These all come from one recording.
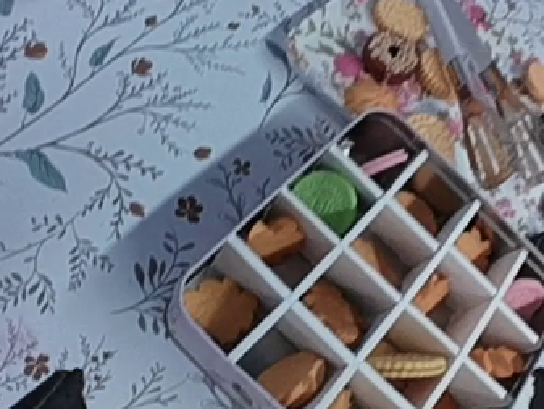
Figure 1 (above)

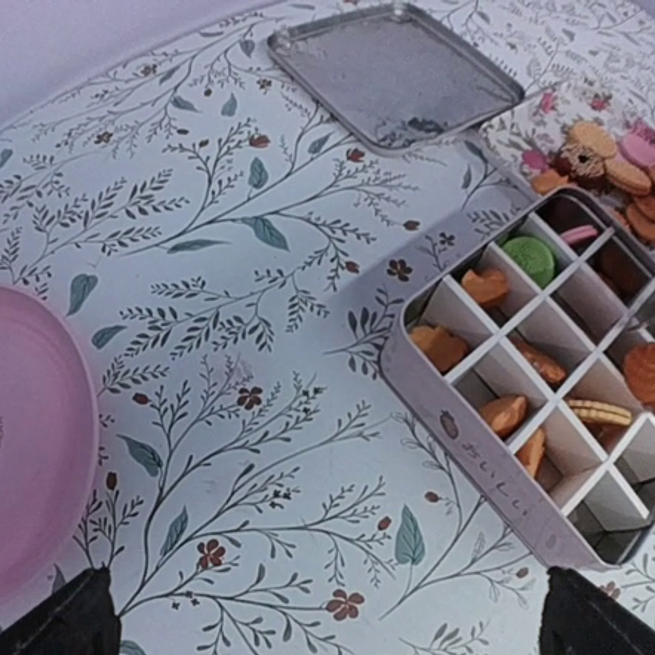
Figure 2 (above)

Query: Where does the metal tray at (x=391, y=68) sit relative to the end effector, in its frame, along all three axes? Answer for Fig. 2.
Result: 2 inches right, 6 inches up and 16 inches forward, relative to the hand.
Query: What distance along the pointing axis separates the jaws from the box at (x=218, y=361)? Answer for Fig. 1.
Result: Approximately 4 inches.
